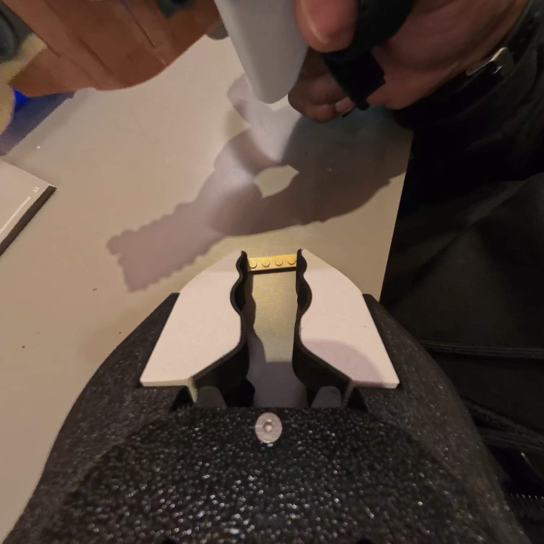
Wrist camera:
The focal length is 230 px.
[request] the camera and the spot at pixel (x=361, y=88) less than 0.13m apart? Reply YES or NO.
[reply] YES.
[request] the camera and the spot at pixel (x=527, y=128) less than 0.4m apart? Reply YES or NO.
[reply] YES.
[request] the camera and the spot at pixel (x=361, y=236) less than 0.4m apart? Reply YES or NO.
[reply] YES.
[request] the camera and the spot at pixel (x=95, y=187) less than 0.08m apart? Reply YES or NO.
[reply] NO.
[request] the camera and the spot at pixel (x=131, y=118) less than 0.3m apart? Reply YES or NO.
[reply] YES.
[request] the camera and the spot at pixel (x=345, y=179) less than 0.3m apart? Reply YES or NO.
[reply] YES.
